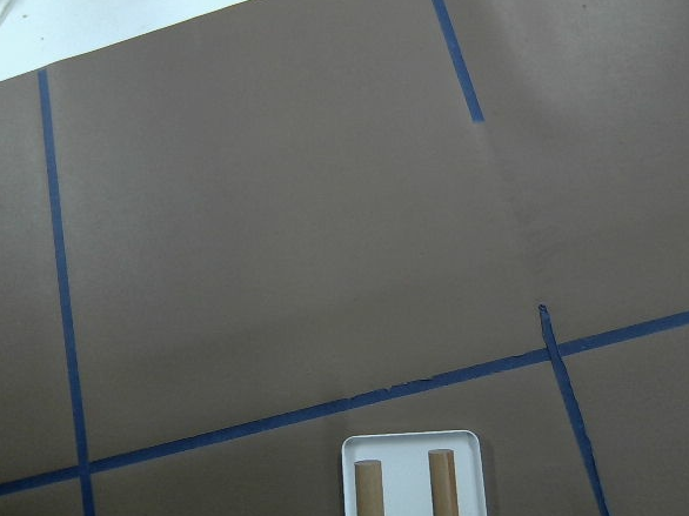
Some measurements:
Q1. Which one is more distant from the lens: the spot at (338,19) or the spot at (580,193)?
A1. The spot at (338,19).

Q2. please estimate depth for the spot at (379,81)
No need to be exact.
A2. 20 inches.

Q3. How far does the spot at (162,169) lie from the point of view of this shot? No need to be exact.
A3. 21 inches.

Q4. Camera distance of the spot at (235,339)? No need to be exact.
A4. 19 inches.

